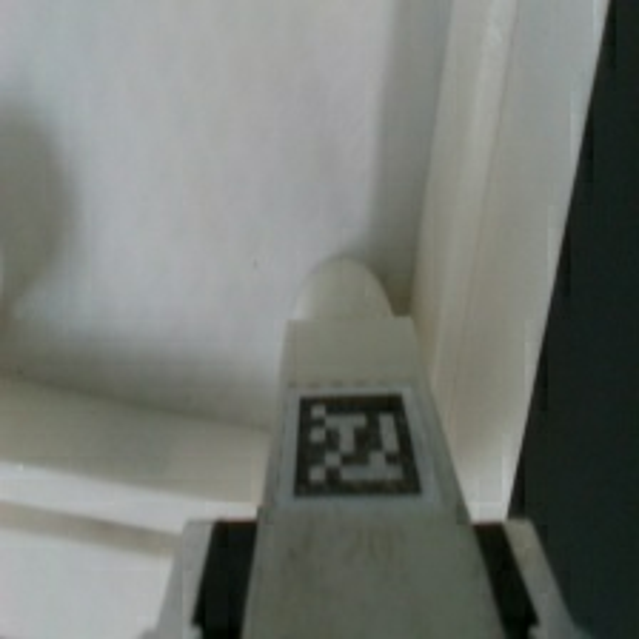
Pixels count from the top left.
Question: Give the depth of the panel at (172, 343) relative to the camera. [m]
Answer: 0.136

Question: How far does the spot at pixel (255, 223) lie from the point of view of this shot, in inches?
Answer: 5.1

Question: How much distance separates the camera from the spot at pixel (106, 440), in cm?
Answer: 12.4

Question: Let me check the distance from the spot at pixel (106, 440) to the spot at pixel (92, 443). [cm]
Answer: 0.3

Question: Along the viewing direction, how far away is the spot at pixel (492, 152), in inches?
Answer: 4.1

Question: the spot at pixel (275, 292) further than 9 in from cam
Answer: No

